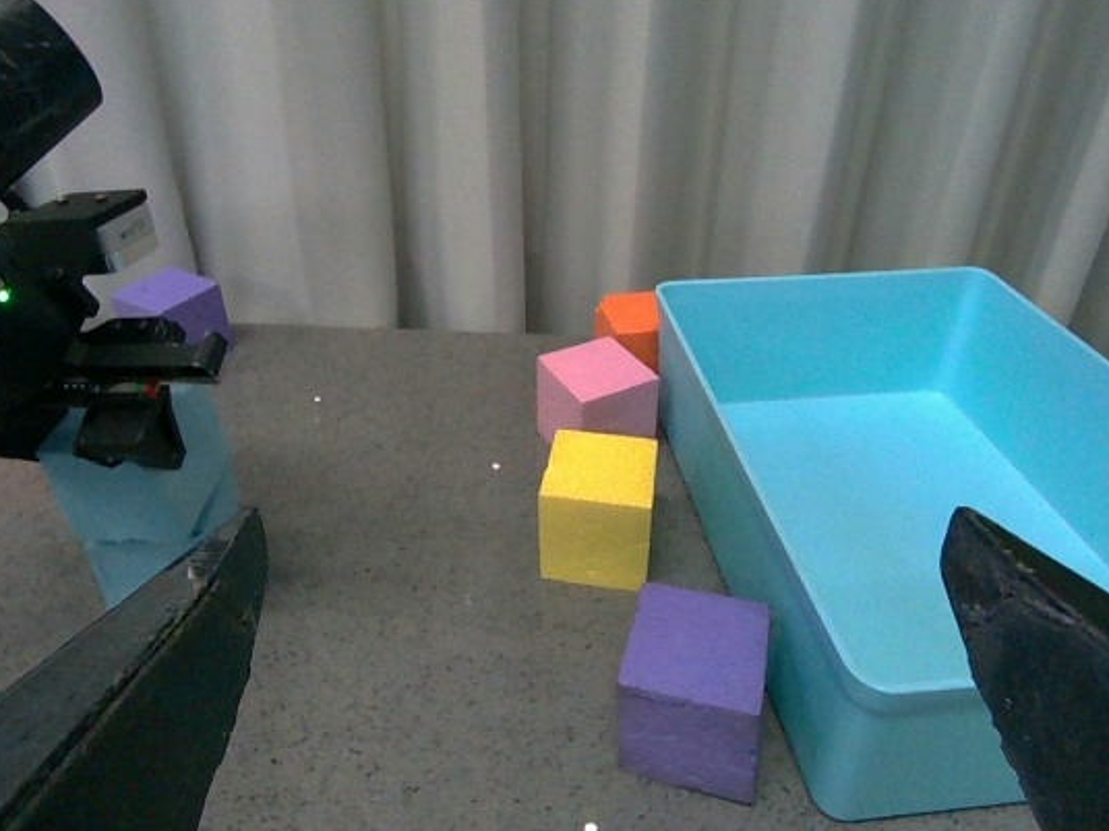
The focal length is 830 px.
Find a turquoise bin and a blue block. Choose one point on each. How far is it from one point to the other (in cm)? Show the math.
Turquoise bin: pixel (843, 408), depth ~ 60.0 cm
Blue block: pixel (127, 501), depth ~ 38.7 cm
Gap in the image plane ~ 42.2 cm
Depth gap = 60.0 - 38.7 = 21.3 cm
Straight-line distance = sqrt(gap in the image plane**2 + depth gap**2) = sqrt(42.2**2 + 21.3**2) = 47.3 cm
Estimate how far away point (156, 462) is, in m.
0.345
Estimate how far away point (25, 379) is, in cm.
31.6
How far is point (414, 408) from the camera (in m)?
0.608
